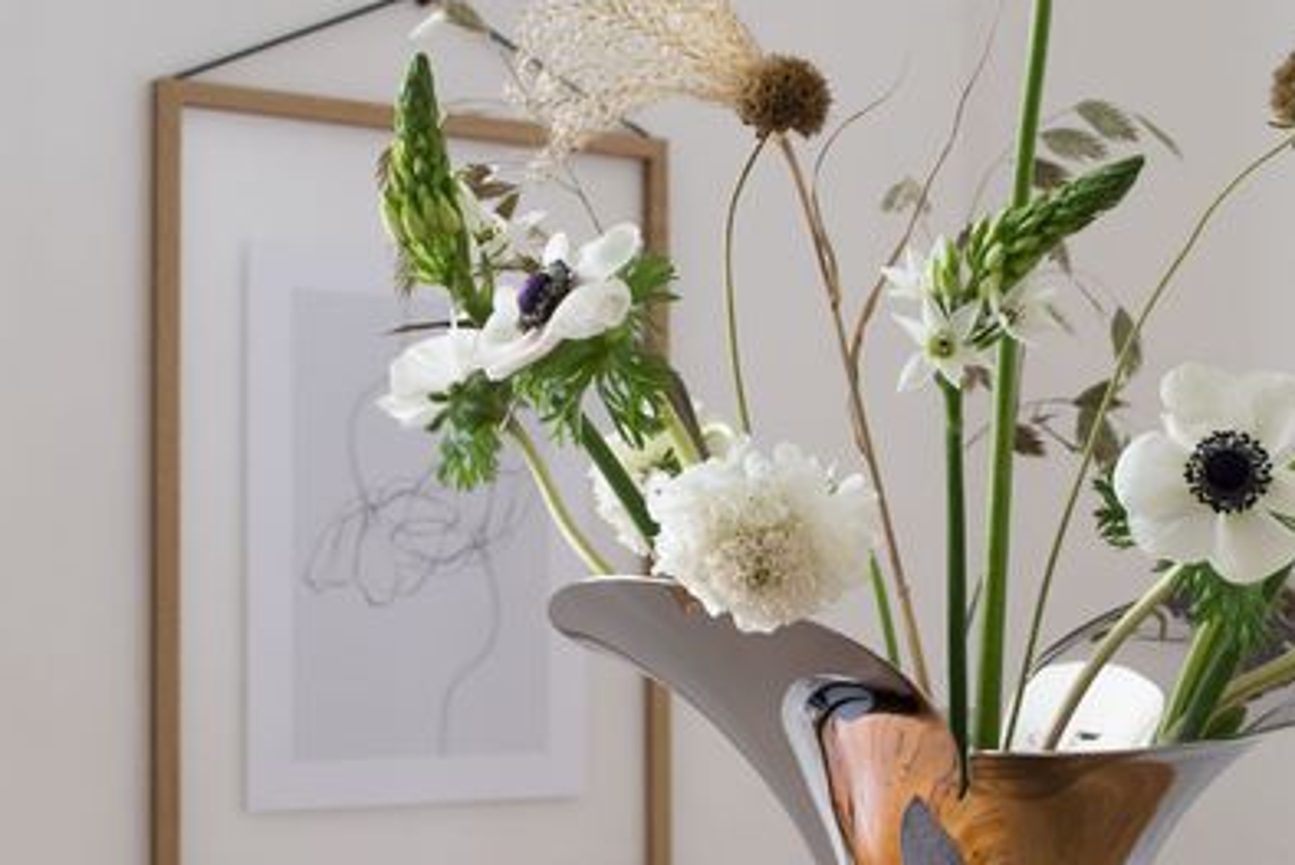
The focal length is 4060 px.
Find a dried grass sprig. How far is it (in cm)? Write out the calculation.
Position in the image: (645, 44)
Edge pixels: (520, 21), (826, 83)
Apparent span = √((826 − 520)² + (83 − 21)²) = 312 px
Real span ≈ 9.8 cm
Distance = focal length × real span ÷ apparent span = 4060 × 9.8 ÷ 312 = 127.5 cm
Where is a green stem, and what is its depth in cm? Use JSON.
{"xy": [1013, 353], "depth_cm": 123.6}
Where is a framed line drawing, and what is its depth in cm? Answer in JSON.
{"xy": [356, 570], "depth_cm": 189.9}
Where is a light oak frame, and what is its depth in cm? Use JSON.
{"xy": [165, 541], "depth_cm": 183.0}
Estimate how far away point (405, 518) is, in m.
1.916
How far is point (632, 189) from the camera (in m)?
2.012
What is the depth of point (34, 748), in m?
1.801
